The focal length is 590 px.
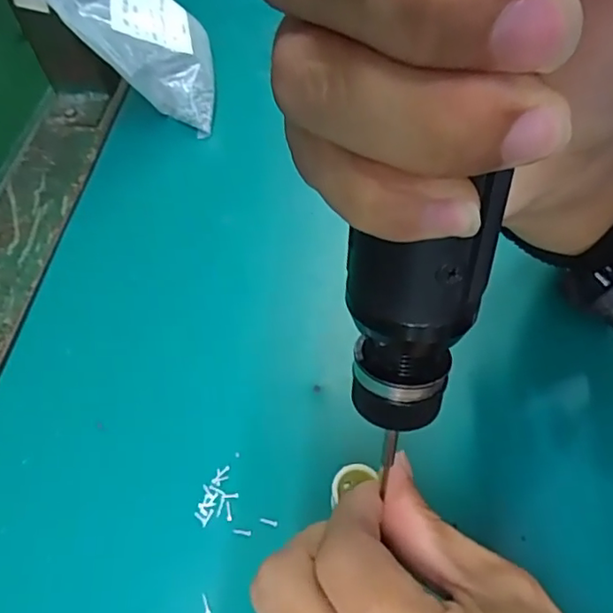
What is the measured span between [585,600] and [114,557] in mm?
188

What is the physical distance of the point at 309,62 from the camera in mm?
96

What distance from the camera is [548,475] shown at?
256mm

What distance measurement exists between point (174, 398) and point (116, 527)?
62 mm

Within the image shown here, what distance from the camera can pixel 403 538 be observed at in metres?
0.18

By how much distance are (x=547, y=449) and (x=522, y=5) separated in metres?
0.22

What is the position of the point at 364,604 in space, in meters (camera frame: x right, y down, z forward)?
(0.014, 0.072, 0.144)

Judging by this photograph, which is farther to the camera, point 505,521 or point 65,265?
point 65,265

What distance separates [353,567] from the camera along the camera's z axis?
0.15 m

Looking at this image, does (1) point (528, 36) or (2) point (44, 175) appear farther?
(2) point (44, 175)

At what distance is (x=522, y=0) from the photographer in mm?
84

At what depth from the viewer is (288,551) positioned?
6.59 inches

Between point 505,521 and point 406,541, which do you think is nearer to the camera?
point 406,541

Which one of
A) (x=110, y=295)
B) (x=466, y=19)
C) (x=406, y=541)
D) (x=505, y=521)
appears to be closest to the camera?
(x=466, y=19)

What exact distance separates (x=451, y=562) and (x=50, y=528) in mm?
176

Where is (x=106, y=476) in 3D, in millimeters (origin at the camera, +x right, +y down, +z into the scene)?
(-90, 76, 272)

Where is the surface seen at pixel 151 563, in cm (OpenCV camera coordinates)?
(-6.3, 10.6, 24.8)

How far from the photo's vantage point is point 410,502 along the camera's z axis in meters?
0.18

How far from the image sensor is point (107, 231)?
0.35 metres

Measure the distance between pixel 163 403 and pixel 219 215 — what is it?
124 mm

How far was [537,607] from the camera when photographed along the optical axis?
6.14 inches

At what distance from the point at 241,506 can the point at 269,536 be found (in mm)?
18

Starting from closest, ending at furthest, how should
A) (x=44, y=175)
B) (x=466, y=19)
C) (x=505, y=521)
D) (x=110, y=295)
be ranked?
(x=466, y=19), (x=505, y=521), (x=110, y=295), (x=44, y=175)
